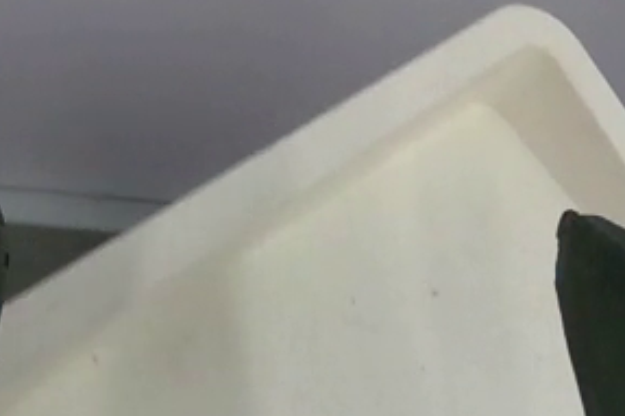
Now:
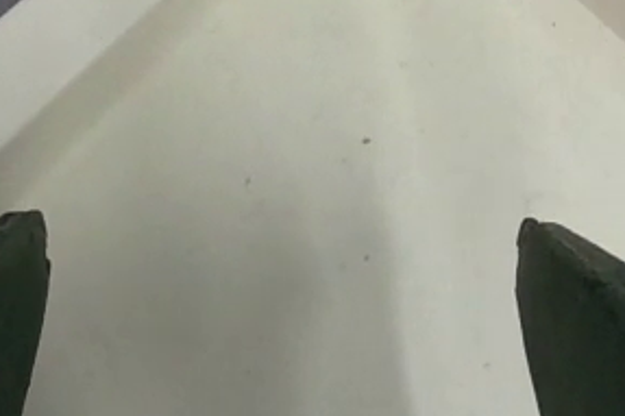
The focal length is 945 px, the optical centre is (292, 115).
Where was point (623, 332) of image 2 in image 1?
on the gripper
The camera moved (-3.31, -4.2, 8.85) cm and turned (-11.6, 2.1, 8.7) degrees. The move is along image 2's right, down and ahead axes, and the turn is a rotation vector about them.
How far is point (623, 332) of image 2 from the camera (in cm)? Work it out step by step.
Same point in image 1: it moves with the camera, so can't triangulate
Depth by eye ≈ 9.9 cm
